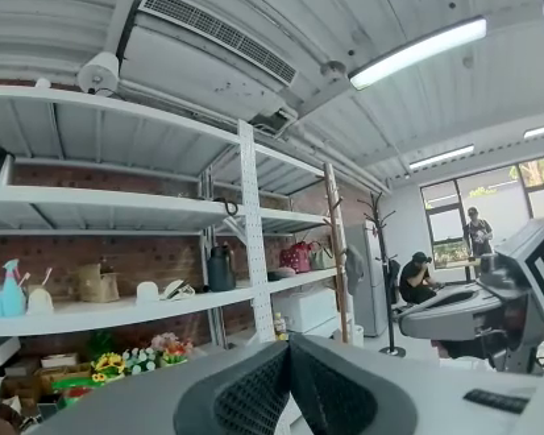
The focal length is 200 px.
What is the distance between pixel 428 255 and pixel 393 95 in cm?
411.3

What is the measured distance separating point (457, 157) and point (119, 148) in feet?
20.489

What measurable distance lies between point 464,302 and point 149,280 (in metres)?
1.494

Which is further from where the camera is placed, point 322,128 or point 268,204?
point 322,128

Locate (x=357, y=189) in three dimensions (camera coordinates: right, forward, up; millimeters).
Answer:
(1854, 4136, 651)

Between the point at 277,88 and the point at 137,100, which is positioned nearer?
the point at 137,100

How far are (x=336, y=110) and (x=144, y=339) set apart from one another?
3.014 meters

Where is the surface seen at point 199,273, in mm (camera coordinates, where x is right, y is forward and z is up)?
(-553, 1431, -414)

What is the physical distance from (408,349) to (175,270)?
2.413 metres

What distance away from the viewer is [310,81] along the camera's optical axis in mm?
1888

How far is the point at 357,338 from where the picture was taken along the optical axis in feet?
5.068

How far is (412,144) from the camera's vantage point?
296.8 cm

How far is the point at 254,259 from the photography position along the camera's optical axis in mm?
1001

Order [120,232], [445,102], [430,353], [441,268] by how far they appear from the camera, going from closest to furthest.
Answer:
[120,232] → [430,353] → [445,102] → [441,268]

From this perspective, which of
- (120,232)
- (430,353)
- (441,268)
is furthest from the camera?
(441,268)

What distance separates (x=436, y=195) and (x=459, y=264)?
75.04 inches

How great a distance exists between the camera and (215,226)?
4.975 feet

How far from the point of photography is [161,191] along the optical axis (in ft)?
4.519

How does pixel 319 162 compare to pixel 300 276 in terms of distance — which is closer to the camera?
pixel 300 276

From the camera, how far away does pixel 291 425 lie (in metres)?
0.918

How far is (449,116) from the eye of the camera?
89.66 inches

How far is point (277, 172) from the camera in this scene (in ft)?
5.332

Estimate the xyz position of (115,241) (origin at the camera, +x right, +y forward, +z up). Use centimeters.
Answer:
(-99.5, 109.6, -12.7)
